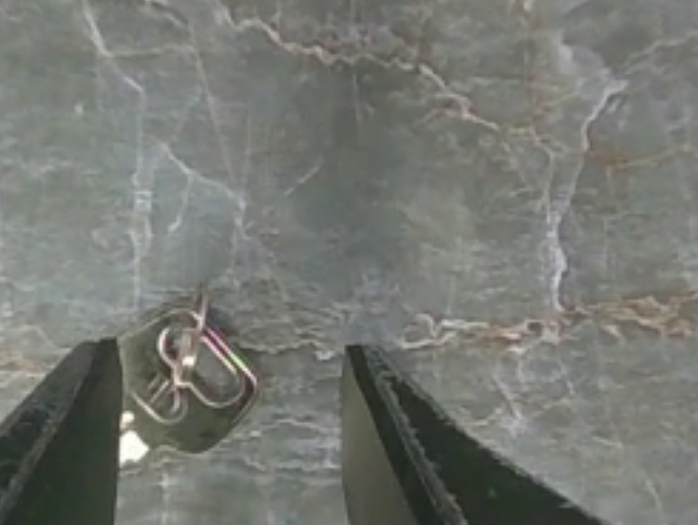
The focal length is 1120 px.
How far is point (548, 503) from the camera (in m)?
0.093
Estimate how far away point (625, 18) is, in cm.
18.1
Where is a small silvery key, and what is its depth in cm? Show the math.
Position in the image: (189, 383)
Edges: (145, 322), (218, 441)
Size in the image = sqrt((218 - 145)^2 + (441 - 322)^2) = 140 px
True size: about 2.4 cm
Distance from the camera = focal length * true size / size in the image = 1120 * 2.4 / 140 = 19.2 cm
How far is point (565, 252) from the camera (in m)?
0.186
